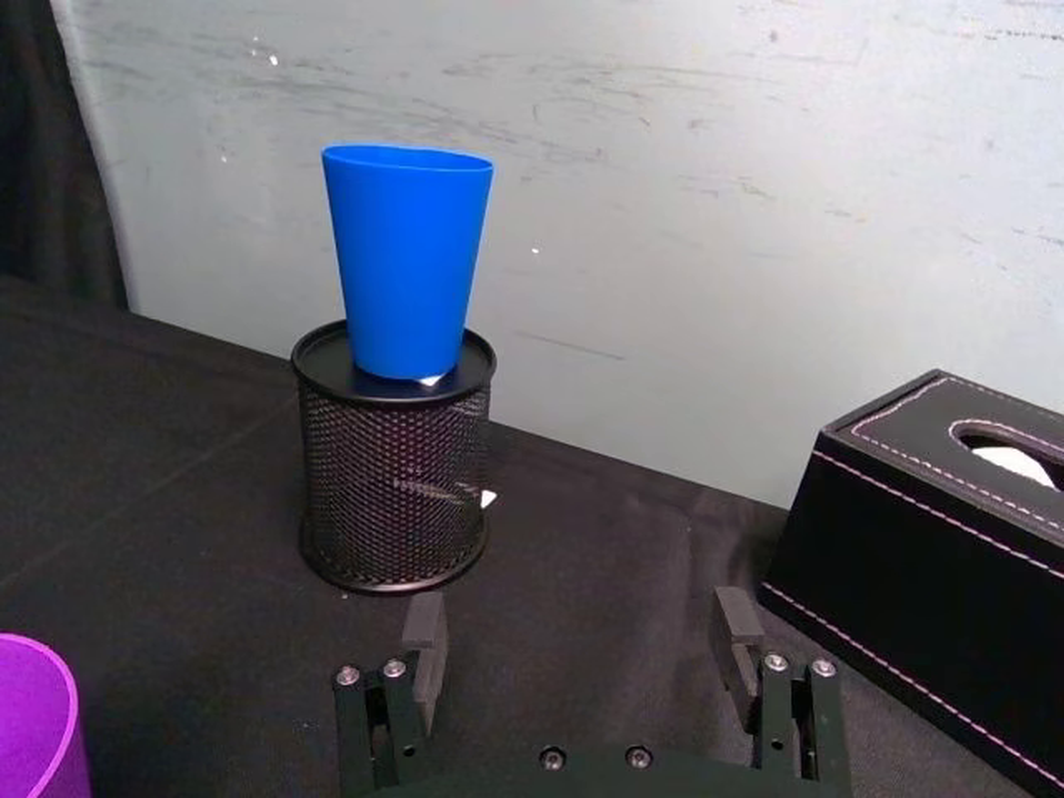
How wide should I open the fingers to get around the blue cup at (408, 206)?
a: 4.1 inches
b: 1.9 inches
b
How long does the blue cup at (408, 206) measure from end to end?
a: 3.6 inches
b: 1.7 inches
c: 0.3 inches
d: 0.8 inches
a
